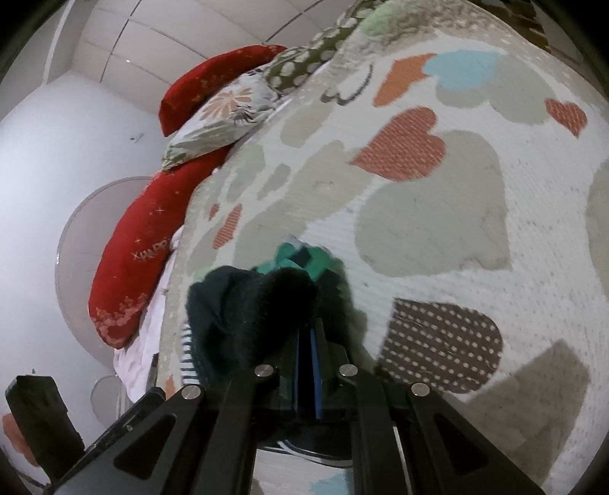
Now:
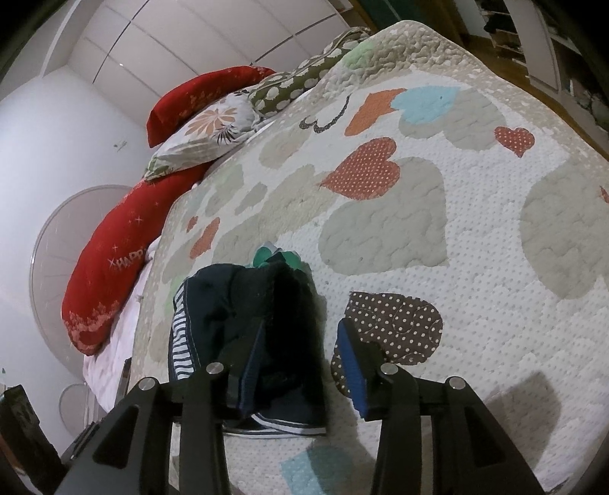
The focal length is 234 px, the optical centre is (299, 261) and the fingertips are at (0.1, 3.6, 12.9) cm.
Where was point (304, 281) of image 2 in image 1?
[331, 284]
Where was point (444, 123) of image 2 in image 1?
[488, 91]
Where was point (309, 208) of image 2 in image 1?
[340, 191]
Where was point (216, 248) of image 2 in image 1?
[239, 238]
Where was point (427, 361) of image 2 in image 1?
[480, 390]
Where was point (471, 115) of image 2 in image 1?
[516, 83]
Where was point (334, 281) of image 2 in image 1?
[374, 283]
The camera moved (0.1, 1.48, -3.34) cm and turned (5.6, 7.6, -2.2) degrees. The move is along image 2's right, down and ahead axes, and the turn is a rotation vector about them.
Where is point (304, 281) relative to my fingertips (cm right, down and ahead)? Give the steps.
Same point in image 1: (331, 284)
Lens distortion: small
With the camera's turn undone = (331, 284) rotated by (-5.6, -7.6, 2.2) degrees = (299, 308)
Parallax in y = 308 - 281 = 27 px
Pixels from centre = 308 - 261 = 47 px
Depth = (focal length * move down - pixels from centre * move ahead) / parallax = (234 * 1.48 - 47 * (-3.34)) / 27 = (346.32 - (-156.98)) / 27 = 503.3 / 27 = 18.6 cm
Right of the camera = (x - centre x) * depth / focal length = (304 - 299) * 18.6 / 234 = 0.4 cm
Down from the camera = (y - centre y) * depth / focal length = (281 - 261) * 18.6 / 234 = 1.6 cm
Offset = (right, down, depth) - fingertips = (0.4, 1.6, 18.6) - (0.1, 3.6, 12.9) = (0.3, -2.0, 5.7) cm
Between the fingers? no
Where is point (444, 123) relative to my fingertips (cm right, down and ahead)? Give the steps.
Same point in image 1: (488, 91)
Lens distortion: too large to triangulate
Depth by eye ~ 17.5 cm
Right of the camera ~ 14.9 cm
Down from the camera ~ -14.2 cm
Offset = (right, down, depth) - fingertips = (14.9, -14.2, 17.5) - (0.1, 3.6, 12.9) = (14.8, -17.8, 4.6) cm
Between the fingers? no
